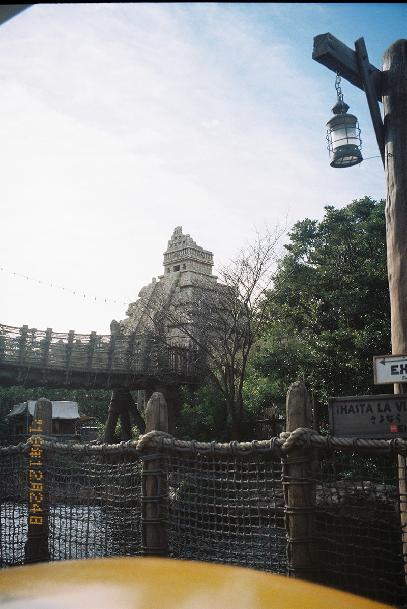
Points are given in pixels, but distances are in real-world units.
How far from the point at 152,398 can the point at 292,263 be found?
11007 millimetres

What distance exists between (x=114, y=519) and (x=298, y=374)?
7.41m

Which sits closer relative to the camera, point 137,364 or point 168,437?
point 168,437

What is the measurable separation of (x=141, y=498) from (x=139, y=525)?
2236mm

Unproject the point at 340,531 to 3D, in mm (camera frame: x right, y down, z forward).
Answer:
(2212, 3670, 8109)

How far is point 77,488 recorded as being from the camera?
5707 mm

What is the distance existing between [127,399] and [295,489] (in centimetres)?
1438

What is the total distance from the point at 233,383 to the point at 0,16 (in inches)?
542

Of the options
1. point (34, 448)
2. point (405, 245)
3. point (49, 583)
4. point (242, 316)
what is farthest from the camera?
point (242, 316)

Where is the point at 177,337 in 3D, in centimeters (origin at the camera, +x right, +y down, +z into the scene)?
(-104, 134, 2019)

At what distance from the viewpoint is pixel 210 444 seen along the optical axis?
388 cm

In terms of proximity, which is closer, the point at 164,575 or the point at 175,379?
the point at 164,575

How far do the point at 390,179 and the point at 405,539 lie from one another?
2.80m

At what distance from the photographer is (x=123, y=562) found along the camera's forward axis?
189 centimetres

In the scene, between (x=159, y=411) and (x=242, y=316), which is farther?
(x=242, y=316)

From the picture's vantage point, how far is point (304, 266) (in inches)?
576

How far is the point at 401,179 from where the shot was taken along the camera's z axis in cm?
415

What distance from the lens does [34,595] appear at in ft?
5.02

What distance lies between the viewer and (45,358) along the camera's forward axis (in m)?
15.1

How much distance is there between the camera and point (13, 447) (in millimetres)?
5516

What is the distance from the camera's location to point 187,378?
17.7m

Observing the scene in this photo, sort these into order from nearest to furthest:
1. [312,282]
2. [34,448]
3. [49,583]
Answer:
[49,583]
[34,448]
[312,282]

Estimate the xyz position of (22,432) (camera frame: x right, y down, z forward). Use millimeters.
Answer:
(-7938, 5600, 21922)
